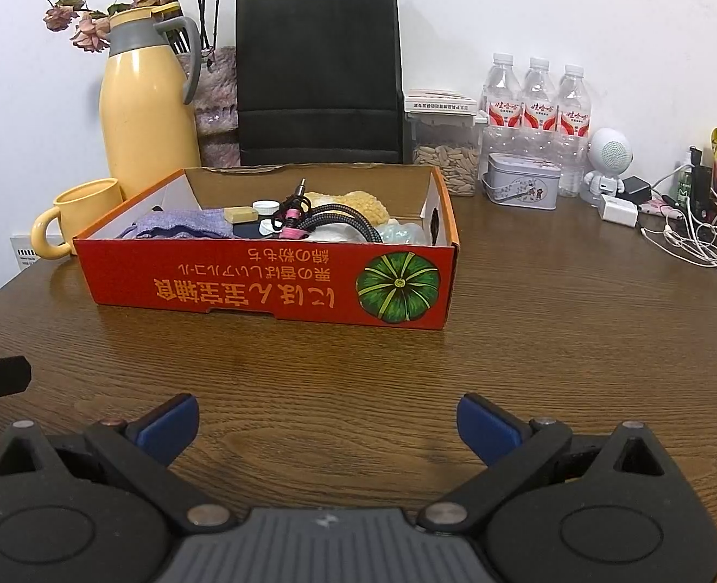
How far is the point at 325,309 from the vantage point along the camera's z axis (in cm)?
30.1

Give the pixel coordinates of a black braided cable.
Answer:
(346, 220)

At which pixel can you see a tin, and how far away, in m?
(522,179), 0.531 m

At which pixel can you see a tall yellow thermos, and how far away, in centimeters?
(148, 114), 44.2 centimeters

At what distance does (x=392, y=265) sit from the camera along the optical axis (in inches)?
10.83

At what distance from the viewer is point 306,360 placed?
0.899 feet

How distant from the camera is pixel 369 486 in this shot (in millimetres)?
190

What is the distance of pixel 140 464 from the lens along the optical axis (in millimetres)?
64

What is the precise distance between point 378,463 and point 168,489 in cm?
16.3

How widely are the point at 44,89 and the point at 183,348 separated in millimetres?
947

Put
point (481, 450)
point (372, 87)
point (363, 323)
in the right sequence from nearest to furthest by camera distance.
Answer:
point (481, 450)
point (363, 323)
point (372, 87)

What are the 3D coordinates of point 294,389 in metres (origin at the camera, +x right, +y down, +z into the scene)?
(-0.040, 0.062, 0.251)

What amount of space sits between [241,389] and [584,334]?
268 mm

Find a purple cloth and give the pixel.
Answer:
[183, 222]

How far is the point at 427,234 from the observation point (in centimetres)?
42.5

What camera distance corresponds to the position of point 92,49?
1.430ft

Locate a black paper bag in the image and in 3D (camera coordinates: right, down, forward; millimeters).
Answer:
(320,70), at (-51, -322, 528)

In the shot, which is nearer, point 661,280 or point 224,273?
point 224,273

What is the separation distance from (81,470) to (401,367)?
0.220 m

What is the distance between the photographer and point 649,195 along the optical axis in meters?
0.567

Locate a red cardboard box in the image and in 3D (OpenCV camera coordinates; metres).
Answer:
(265,282), at (-0.068, -0.007, 0.293)

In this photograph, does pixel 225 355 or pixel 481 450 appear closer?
pixel 481 450

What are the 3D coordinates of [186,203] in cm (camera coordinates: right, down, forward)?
(-22.0, -11.5, 48.2)
